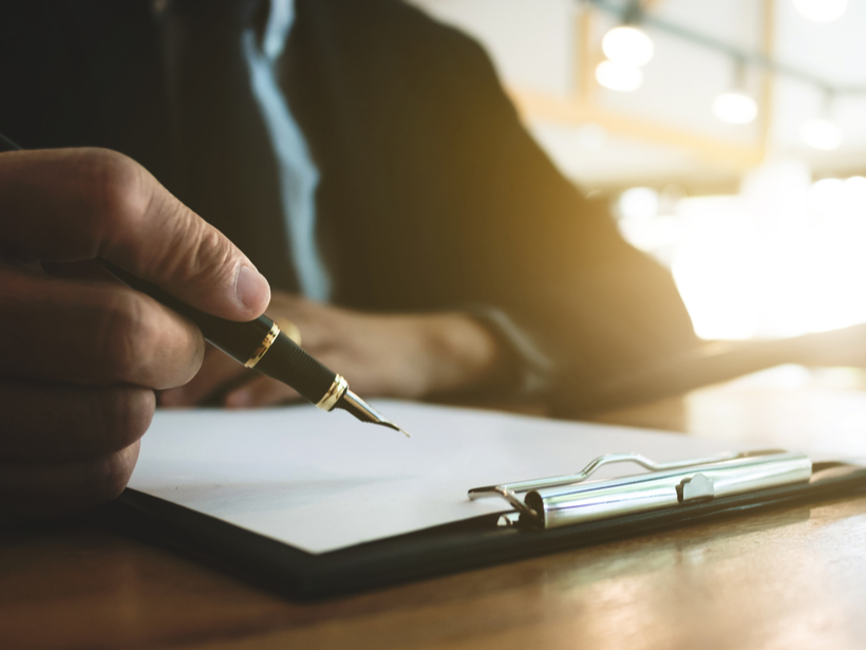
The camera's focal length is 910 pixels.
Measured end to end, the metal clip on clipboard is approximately 0.096 m.
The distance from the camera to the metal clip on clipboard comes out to 0.256 m.
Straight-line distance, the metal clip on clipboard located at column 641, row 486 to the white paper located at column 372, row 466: 0.099 m.
